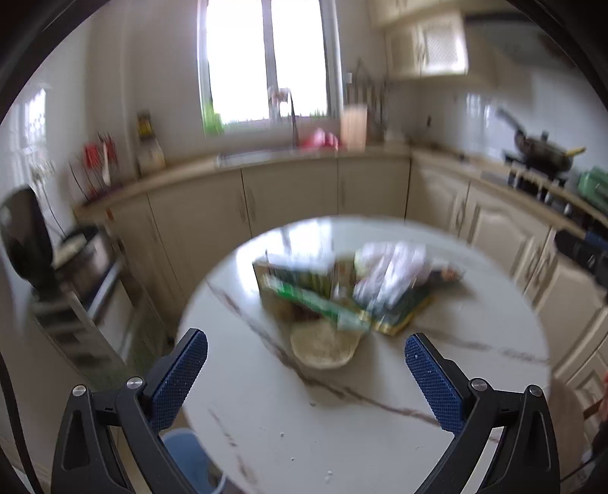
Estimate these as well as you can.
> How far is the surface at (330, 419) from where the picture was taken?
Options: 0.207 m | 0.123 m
0.207 m
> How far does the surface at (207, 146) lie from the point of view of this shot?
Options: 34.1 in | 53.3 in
53.3 in
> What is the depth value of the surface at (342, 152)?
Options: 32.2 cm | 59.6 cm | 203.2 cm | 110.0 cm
110.0 cm
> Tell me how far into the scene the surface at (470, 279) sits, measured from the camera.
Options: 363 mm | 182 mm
363 mm
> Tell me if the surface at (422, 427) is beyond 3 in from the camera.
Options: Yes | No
Yes
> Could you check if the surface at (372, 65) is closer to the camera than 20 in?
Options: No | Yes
No
